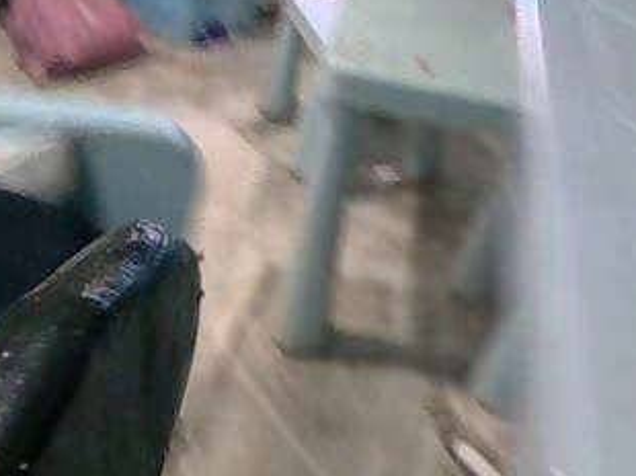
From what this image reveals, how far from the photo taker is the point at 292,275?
112.8 centimetres

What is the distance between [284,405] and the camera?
109.1 cm

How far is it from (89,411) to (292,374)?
42.38 inches

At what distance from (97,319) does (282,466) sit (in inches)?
38.56

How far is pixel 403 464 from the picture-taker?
1041mm

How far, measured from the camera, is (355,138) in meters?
1.006

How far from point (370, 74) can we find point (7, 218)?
0.633 m

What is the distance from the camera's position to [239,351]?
115.8 centimetres

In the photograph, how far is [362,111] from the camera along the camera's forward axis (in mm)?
984

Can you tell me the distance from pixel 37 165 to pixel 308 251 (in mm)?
681

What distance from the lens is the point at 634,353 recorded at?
7.55 inches

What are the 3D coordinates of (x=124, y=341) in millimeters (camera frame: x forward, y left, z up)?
(79, 18, -10)

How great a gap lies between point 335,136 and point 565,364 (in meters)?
0.825

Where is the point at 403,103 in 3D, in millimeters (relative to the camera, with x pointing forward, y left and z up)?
(953, -101, 156)

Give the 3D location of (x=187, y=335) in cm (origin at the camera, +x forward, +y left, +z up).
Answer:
(10.4, 1.6, -1.2)

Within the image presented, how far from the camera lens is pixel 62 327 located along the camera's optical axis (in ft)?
0.241

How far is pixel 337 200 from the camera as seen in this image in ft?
3.434
